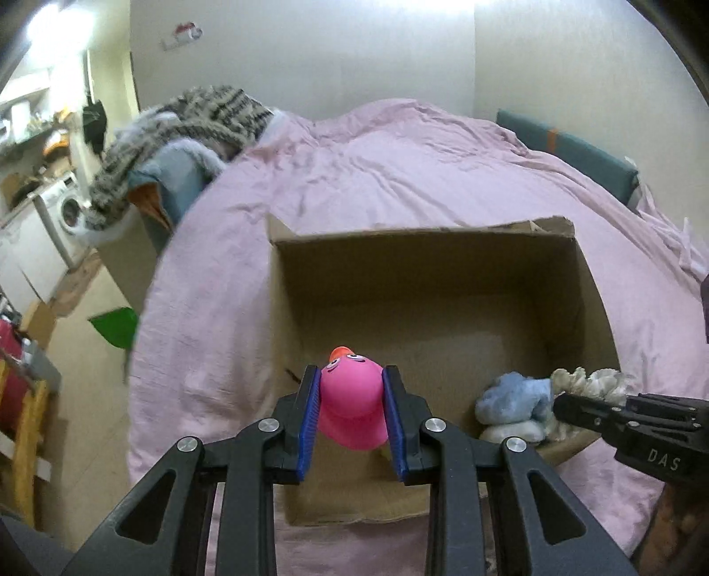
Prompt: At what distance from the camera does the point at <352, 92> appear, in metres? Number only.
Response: 1.216

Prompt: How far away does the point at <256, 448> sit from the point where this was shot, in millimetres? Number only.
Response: 68

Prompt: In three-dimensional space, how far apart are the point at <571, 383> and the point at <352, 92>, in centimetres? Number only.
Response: 165.0

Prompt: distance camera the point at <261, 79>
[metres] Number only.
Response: 1.052

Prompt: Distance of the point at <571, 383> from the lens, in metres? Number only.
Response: 0.133

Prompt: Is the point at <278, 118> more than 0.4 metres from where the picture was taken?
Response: yes

